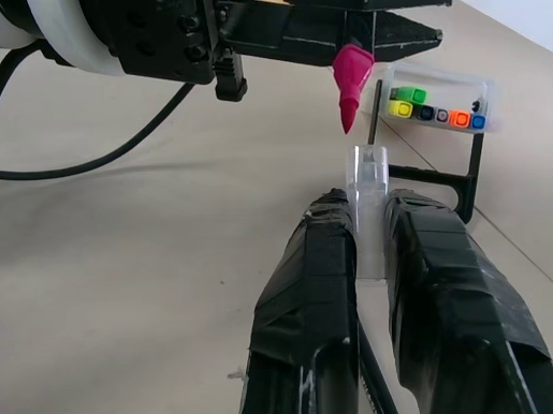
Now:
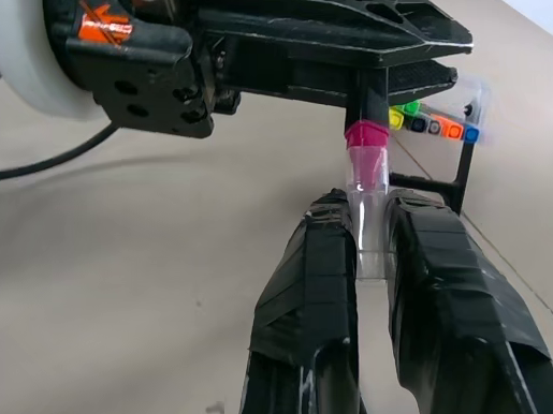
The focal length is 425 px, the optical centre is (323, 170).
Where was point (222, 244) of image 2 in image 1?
[241, 232]
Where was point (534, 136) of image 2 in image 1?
[545, 142]
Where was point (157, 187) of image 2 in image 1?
[178, 181]
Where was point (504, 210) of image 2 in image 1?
[518, 207]
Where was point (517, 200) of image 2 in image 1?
[531, 198]
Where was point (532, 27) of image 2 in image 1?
[537, 49]
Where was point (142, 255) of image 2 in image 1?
[163, 241]
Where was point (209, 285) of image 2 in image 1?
[228, 268]
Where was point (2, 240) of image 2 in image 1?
[33, 225]
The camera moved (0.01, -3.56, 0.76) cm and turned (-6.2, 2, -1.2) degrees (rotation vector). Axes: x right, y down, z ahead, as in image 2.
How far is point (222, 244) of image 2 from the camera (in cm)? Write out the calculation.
In image 1: (241, 232)
Lens distortion: small
With the camera's turn undone = (241, 232) rotated by (6.2, -2, 1.2) degrees = (226, 184)
Disparity in y = 184 - 244 = -60 px
Pixels from centre = 184 - 170 = 14 px
Depth = (focal length * move down - pixels from centre * move ahead) / disparity = (425 * (-3.56) - 14 * 0.76) / (-60) = (-1513 - 10.64) / (-60) = -1523.64 / (-60) = 25.4 cm
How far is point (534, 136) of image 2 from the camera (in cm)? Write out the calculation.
In image 1: (545, 142)
Lens distortion: small
With the camera's turn undone = (545, 142) rotated by (6.2, -2, 1.2) degrees = (530, 101)
Disparity in y = 101 - 136 = -35 px
Pixels from centre = 101 - 170 = -69 px
Depth = (focal length * move down - pixels from centre * move ahead) / disparity = (425 * (-3.56) - (-69) * 0.76) / (-35) = (-1513 - (-52.44)) / (-35) = -1460.56 / (-35) = 41.7 cm
